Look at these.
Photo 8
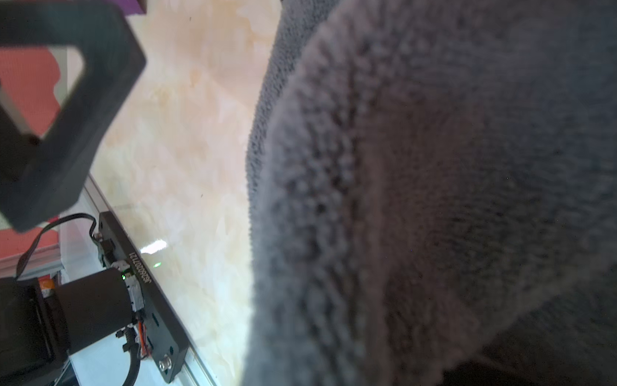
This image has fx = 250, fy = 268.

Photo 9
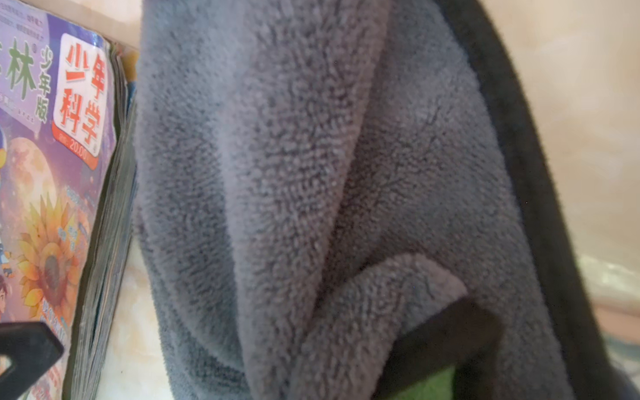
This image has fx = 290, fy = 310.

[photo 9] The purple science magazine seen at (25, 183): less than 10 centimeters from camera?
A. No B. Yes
A
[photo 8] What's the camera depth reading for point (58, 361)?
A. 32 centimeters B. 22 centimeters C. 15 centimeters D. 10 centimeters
B
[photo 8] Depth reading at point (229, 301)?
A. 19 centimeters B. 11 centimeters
A
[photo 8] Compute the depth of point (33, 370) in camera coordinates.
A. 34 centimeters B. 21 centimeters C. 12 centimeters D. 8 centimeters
B
